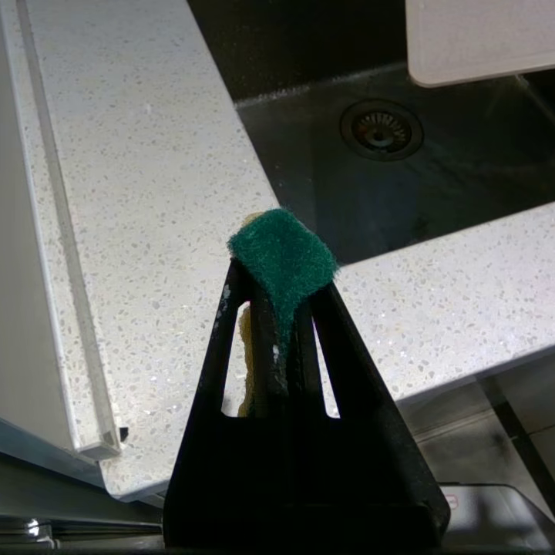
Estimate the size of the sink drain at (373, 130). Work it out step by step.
True size ≈ 11.5 cm
Edges: (341, 130), (421, 130)
Apparent size = 421 - 341 = 80 px
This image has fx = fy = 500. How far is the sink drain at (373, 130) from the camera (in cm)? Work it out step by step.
Distance = focal length × true size / apparent size = 500 × 11.5 / 80 = 71.9 cm
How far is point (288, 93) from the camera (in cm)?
73.7
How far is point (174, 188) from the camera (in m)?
0.39
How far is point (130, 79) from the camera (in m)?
0.46
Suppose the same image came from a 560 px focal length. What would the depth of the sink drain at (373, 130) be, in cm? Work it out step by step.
Distance = focal length × true size / apparent size = 560 × 11.5 / 80 = 80.5 cm
